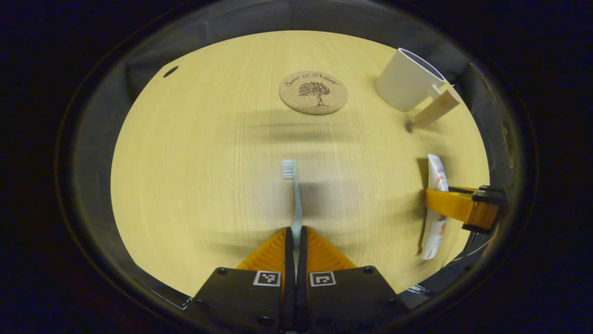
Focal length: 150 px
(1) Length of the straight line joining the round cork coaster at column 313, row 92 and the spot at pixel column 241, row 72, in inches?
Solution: 5.5 inches
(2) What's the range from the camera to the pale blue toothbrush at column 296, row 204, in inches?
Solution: 5.9 inches
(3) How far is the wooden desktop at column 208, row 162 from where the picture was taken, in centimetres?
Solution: 16.1 centimetres
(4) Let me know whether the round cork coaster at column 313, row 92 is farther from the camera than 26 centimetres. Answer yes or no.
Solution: no
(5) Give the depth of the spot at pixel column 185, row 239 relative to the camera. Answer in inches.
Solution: 5.5 inches
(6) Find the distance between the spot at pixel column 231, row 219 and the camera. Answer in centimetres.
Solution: 14.9 centimetres
